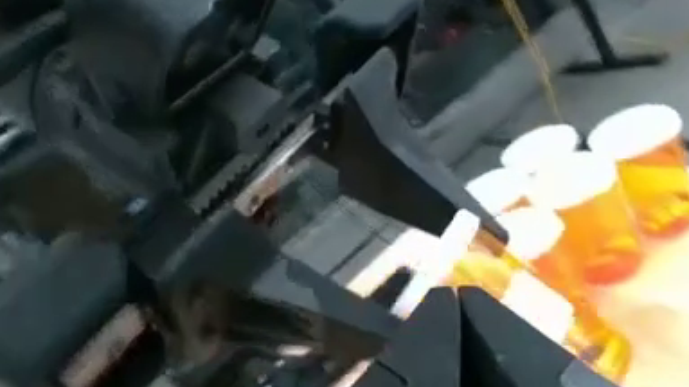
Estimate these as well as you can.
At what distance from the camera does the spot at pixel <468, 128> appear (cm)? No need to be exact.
368 centimeters
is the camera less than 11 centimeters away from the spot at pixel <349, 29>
nope
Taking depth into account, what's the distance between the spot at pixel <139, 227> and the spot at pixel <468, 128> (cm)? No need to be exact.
363 centimeters
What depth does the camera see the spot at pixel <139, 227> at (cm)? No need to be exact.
18 centimeters
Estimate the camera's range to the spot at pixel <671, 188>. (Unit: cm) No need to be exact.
31 centimeters
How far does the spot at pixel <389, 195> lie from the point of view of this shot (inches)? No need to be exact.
9 inches
